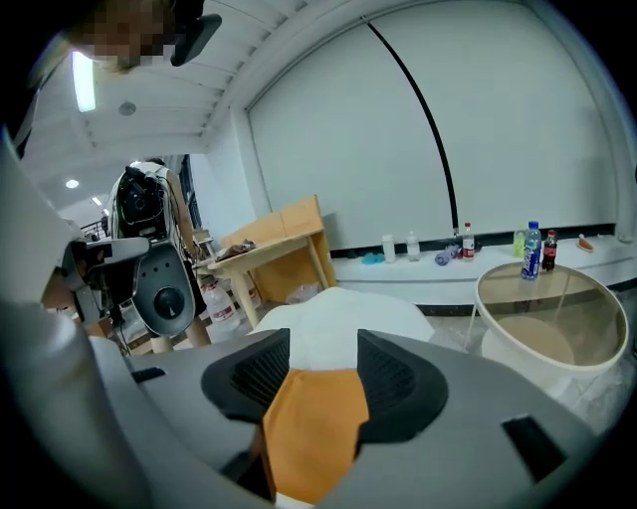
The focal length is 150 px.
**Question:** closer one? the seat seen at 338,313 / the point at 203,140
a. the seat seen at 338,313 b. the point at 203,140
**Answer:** a

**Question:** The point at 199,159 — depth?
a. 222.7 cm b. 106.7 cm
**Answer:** a

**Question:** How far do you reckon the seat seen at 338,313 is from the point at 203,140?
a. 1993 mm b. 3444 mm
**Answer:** b

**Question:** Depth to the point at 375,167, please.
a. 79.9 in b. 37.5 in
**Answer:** b

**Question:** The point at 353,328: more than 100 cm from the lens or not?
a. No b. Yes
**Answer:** a

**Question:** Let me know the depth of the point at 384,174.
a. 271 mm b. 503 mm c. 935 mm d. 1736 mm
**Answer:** c

